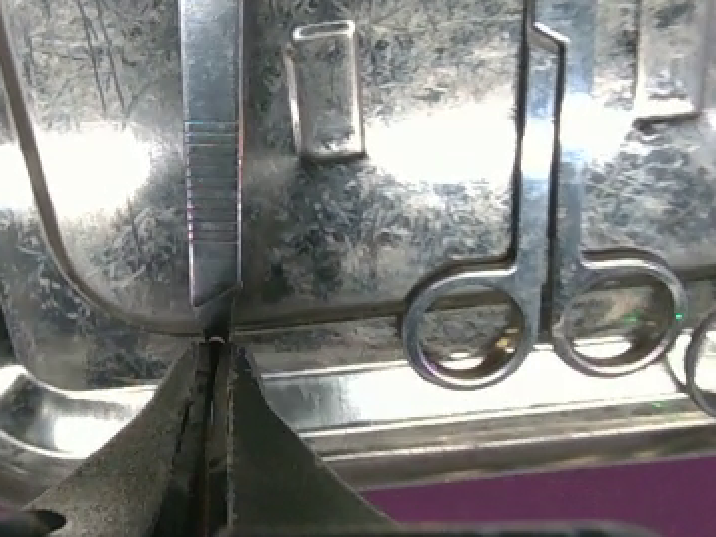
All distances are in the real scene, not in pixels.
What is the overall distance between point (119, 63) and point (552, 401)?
0.367 feet

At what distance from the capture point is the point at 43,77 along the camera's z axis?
13.0 centimetres

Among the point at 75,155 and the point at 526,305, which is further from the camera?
the point at 526,305

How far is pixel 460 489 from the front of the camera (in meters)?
0.184

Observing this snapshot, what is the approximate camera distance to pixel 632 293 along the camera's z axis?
162 millimetres

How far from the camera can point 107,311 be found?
0.501 ft

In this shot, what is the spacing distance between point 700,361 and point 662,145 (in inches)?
1.95

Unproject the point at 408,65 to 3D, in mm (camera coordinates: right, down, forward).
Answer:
(8, -35, 136)

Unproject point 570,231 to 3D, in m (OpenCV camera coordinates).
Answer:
(0.039, -0.007, 0.152)

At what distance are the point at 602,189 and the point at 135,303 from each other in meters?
0.092

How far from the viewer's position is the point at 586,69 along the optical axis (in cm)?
13.8

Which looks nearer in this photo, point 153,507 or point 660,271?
point 153,507

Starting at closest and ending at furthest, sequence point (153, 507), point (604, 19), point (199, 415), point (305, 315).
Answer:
1. point (153, 507)
2. point (199, 415)
3. point (604, 19)
4. point (305, 315)

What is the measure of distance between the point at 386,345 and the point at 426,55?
0.059m

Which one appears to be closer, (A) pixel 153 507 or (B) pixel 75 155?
(A) pixel 153 507

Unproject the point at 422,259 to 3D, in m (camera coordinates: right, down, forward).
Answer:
(0.012, -0.002, 0.154)

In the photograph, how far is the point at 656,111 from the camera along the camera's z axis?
0.144 meters

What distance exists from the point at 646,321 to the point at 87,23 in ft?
0.400

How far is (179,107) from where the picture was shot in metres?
0.135

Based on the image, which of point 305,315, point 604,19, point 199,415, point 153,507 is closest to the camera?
point 153,507

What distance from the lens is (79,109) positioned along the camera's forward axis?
0.436ft

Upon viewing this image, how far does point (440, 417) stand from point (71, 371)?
0.079 m

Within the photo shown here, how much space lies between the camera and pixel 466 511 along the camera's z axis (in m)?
0.187
